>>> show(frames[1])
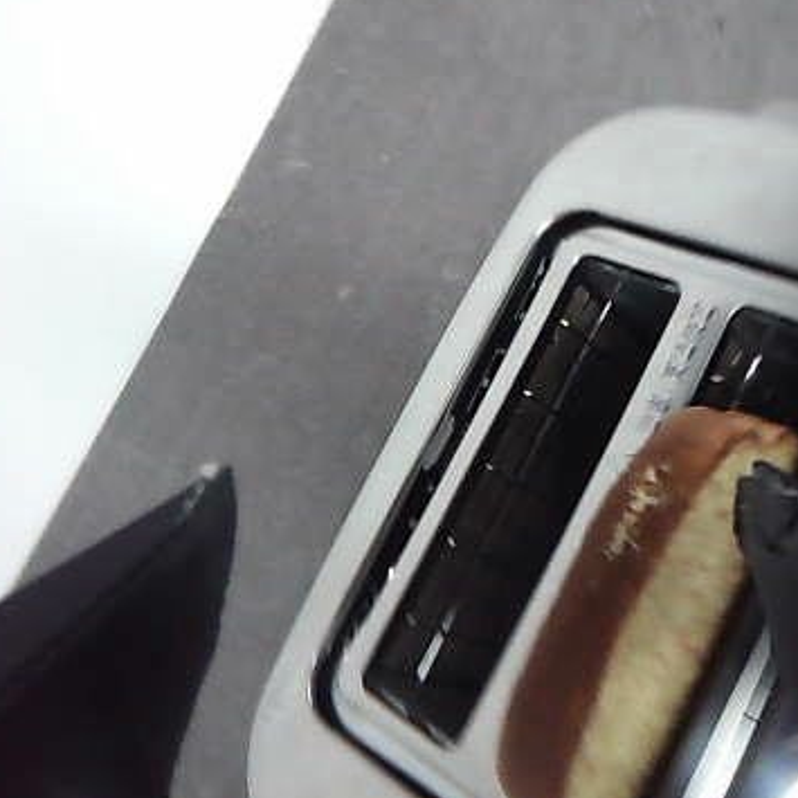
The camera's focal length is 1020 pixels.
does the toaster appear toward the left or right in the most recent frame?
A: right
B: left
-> A
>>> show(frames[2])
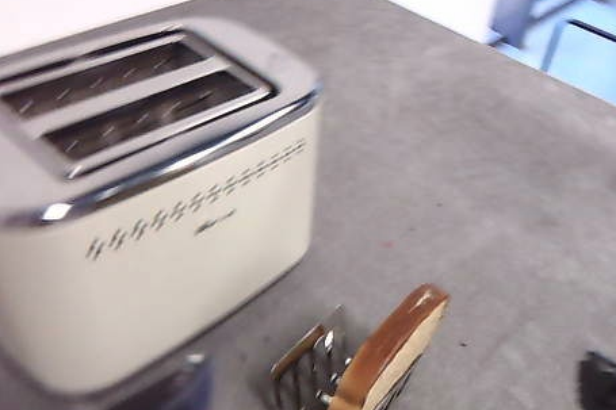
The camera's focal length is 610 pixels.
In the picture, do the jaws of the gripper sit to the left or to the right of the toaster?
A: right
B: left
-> A
